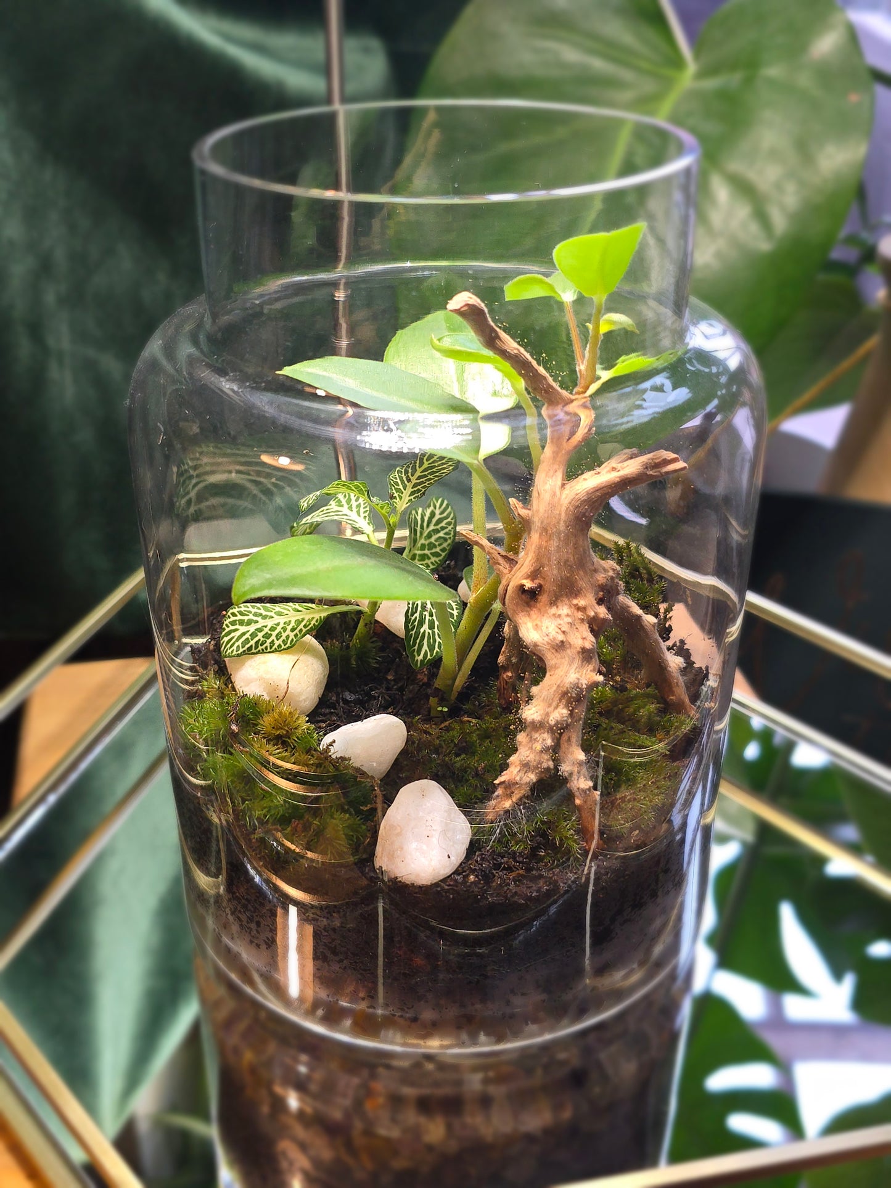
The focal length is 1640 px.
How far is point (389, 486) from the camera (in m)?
0.501
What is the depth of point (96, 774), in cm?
67.5
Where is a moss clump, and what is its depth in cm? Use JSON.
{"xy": [265, 798], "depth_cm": 49.4}
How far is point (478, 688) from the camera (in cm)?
51.1
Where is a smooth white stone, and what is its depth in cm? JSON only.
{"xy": [422, 835], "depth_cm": 47.5}
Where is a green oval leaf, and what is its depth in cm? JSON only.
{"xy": [334, 571], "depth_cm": 44.0}
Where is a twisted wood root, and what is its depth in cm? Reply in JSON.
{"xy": [566, 587], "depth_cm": 47.4}
